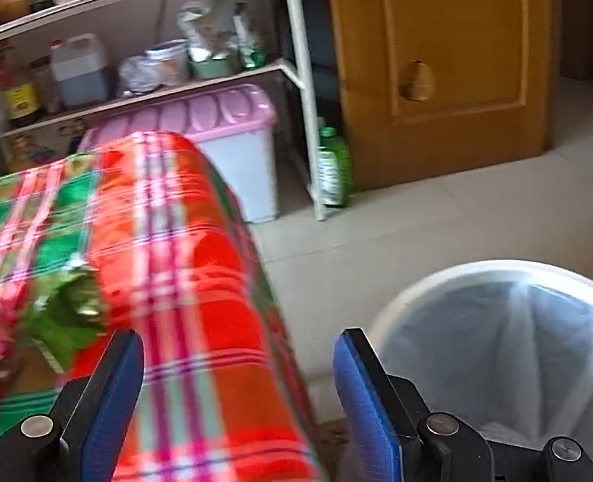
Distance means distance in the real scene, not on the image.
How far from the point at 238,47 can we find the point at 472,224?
0.851 m

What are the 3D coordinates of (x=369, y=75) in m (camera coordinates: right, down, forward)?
(0.214, -0.461, 1.172)

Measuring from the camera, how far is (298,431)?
21.8 cm

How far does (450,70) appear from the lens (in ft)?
3.963

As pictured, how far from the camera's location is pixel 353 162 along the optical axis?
131.3cm

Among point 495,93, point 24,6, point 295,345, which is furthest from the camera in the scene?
point 495,93

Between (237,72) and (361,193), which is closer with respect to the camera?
(237,72)

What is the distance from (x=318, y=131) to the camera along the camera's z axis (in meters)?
1.147

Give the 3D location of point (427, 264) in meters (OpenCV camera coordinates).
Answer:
(0.334, 0.060, 1.089)

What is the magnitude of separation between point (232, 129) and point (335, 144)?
0.302 meters

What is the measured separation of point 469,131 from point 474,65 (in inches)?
8.50

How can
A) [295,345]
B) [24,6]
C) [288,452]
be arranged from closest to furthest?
[288,452]
[295,345]
[24,6]

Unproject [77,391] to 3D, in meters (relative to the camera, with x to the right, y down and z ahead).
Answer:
(-0.047, 0.033, 0.084)

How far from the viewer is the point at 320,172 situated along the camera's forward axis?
3.992 feet

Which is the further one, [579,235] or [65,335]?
[579,235]

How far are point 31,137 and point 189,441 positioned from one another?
1.395m

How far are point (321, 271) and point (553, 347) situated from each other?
2.561ft

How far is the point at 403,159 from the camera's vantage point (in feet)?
4.390

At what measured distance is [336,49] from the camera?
1140 millimetres

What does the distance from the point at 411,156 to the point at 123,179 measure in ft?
3.499

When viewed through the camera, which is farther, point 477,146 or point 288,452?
point 477,146

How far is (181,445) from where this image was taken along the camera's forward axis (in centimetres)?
19.7

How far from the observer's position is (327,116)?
128.5cm
